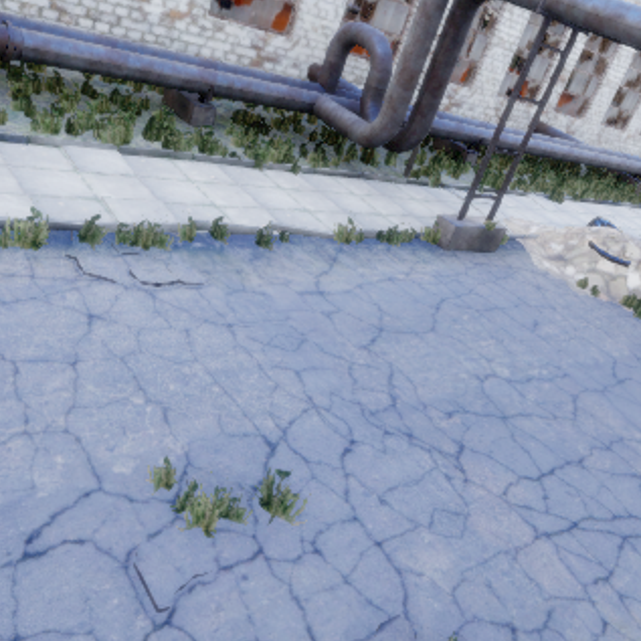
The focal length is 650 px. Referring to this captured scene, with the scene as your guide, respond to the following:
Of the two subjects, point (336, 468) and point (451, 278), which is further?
point (451, 278)

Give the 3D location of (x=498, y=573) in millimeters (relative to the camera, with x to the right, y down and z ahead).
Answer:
(1682, 2351, 6017)

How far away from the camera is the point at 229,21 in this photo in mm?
18724

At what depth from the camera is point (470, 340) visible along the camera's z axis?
32.8 ft

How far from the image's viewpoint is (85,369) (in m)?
6.77

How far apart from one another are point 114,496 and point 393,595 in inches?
96.2

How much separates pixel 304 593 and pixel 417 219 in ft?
34.3

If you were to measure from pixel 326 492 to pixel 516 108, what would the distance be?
25.6 meters

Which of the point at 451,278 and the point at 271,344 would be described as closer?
the point at 271,344

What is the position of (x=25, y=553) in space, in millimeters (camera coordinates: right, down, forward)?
(-2071, 1643, 4894)

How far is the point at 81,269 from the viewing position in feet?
26.8

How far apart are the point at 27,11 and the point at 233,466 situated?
14418 mm

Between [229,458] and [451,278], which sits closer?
[229,458]

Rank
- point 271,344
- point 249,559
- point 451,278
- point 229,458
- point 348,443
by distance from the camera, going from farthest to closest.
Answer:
point 451,278 → point 271,344 → point 348,443 → point 229,458 → point 249,559

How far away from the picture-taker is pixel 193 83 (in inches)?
564

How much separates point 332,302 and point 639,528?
16.4 ft

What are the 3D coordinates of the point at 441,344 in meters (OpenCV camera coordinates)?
(1.85, 0.35, 9.57)

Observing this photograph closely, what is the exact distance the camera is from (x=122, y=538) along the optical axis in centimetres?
521

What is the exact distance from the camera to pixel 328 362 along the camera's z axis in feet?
26.9

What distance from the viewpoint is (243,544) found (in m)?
5.48

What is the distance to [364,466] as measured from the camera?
22.1ft

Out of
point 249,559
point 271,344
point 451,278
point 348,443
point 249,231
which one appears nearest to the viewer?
point 249,559

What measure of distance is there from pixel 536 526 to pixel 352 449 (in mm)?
2098
